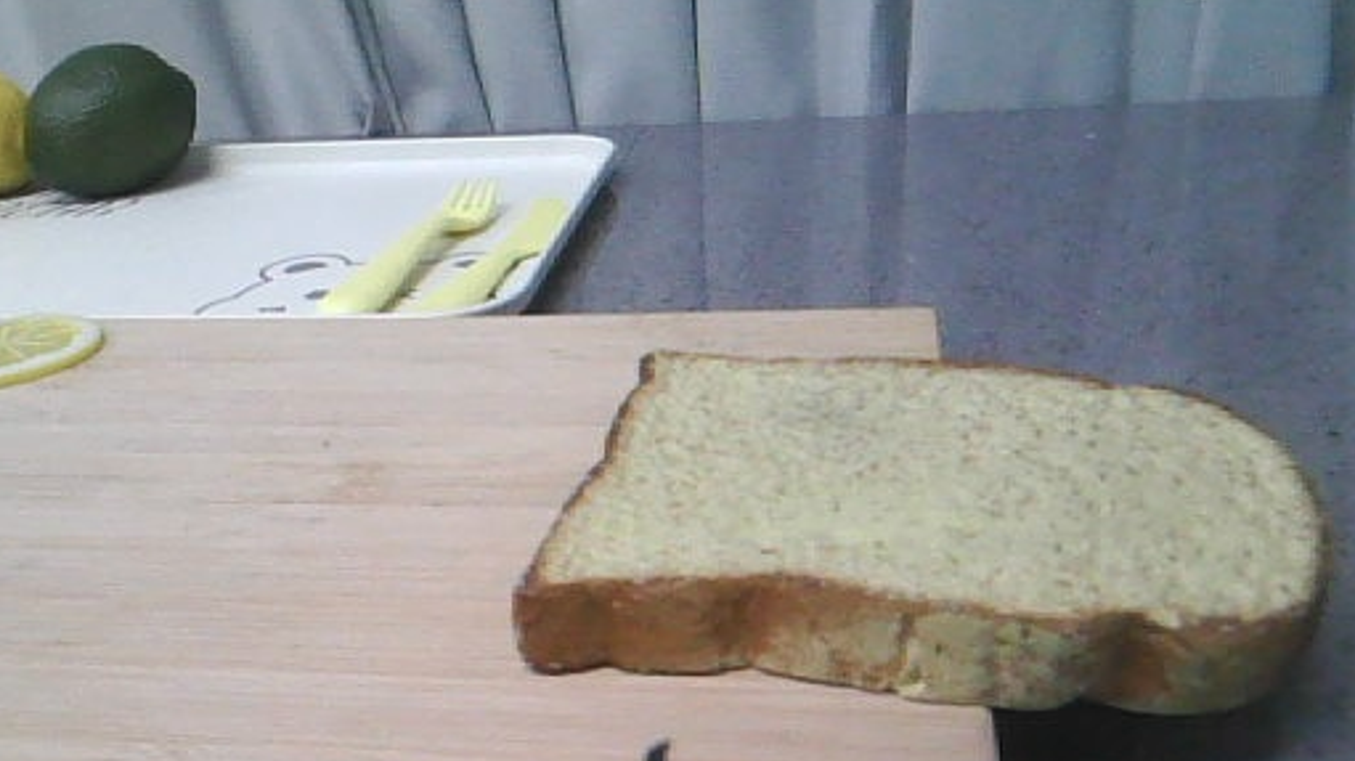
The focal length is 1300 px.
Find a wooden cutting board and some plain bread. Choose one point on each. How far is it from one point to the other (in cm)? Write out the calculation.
Wooden cutting board: at (245, 582), depth ≈ 28.0 cm
Plain bread: at (929, 513), depth ≈ 25.0 cm
Offset across the image ≈ 14.0 cm
Depth offset = 28.0 - 25.0 = 3.0 cm
Total distance = √(offset across the image² + depth offset²) = √(14.0² + 3.0²) = 14.3 cm
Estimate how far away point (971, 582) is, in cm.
22.8
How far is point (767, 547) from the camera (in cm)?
24.1
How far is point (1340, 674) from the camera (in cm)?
25.5
